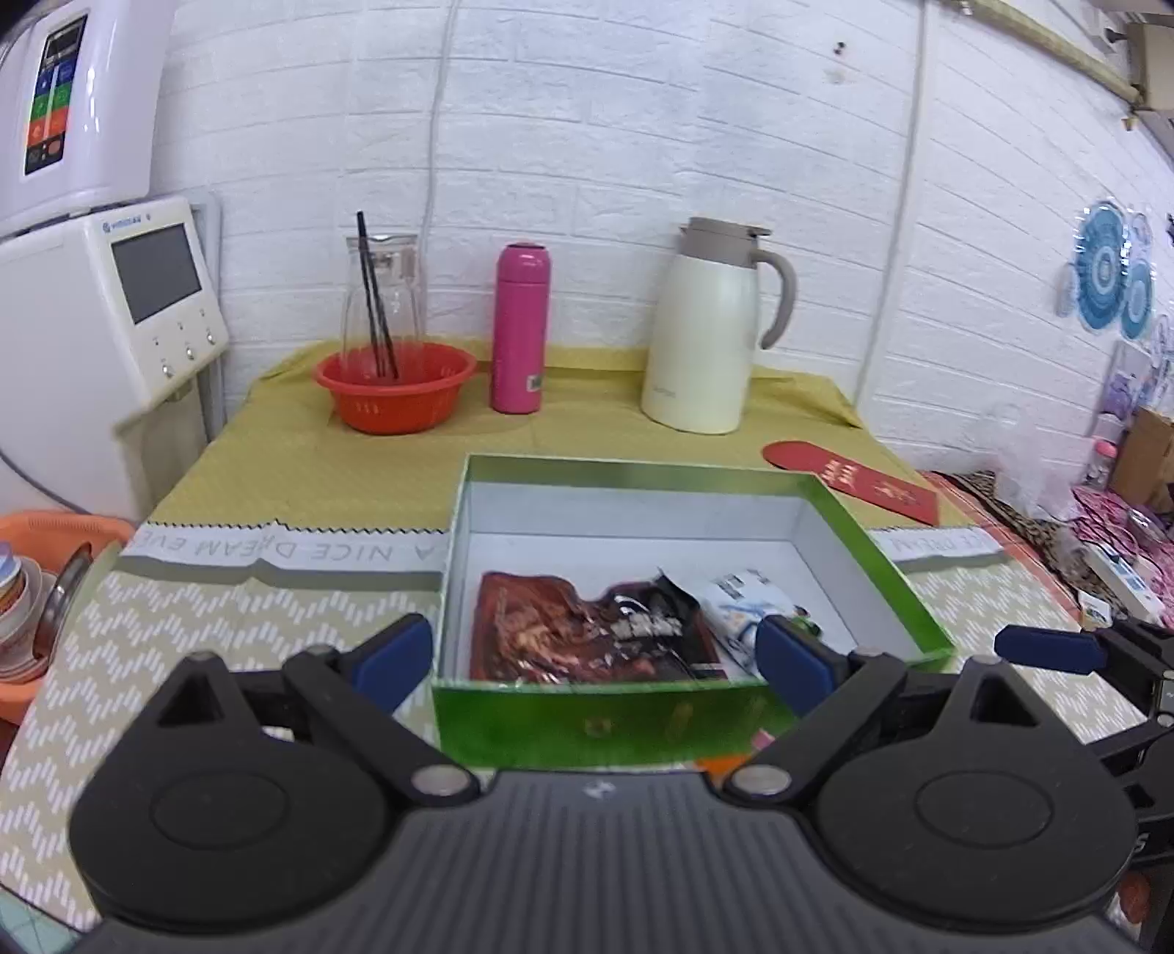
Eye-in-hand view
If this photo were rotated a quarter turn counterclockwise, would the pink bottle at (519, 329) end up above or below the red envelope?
below
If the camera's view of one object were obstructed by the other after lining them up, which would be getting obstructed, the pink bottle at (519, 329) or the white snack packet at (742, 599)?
the pink bottle
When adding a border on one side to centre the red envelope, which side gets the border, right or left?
right
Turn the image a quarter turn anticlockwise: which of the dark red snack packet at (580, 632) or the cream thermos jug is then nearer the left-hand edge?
the cream thermos jug
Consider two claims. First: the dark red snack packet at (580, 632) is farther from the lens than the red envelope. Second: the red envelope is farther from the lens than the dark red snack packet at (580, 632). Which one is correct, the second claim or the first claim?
the second claim
